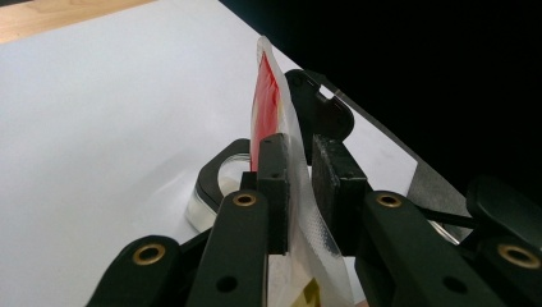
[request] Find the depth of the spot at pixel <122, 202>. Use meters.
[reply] 0.270
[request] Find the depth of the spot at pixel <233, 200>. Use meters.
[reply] 0.076
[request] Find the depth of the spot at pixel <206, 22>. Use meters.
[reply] 0.461
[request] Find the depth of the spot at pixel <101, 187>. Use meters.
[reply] 0.270
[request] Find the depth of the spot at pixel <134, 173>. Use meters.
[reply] 0.289
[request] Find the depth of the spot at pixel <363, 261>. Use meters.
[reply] 0.076
